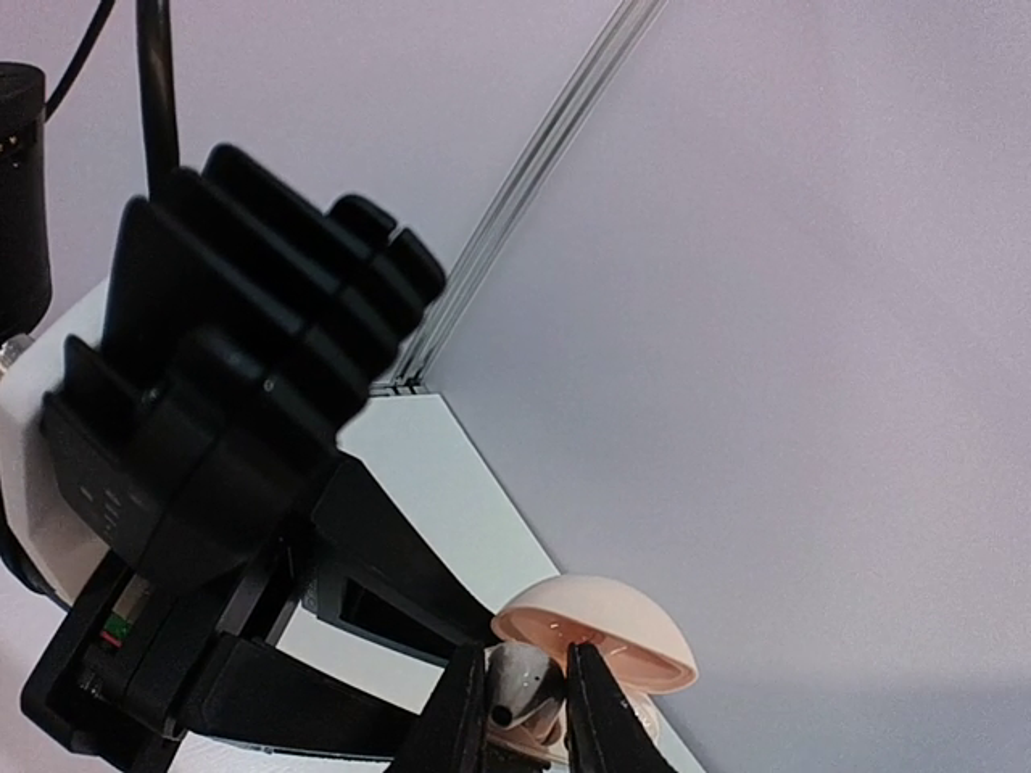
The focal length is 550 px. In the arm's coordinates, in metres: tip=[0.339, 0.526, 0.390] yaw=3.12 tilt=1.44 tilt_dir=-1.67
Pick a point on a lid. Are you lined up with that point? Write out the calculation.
Lid: pixel (564, 611)
Where the gripper would land if it went straight down: (524, 667)
Offset right in the picture ≈ 0.007 m
Offset up in the picture ≈ 0.012 m
Picture right, in the arm's axes = (cos(yaw), sin(yaw)) = (cos(3.12), sin(3.12)) = (-1.000, 0.022)
Picture up, in the arm's axes = (-sin(yaw), cos(yaw)) = (-0.022, -1.000)
Move = offset right · picture right + offset up · picture up = 0.007 · (-1.000, 0.022) + 0.012 · (-0.022, -1.000) = (-0.007, -0.012) m
New position = tip + move = (0.339, 0.526) + (-0.007, -0.012) = (0.332, 0.514) m
Length of the move = √((-0.007)² + (-0.012)²) = 0.014 m
Lined up (within 0.02 m)? 0.014 < 0.02, so yes
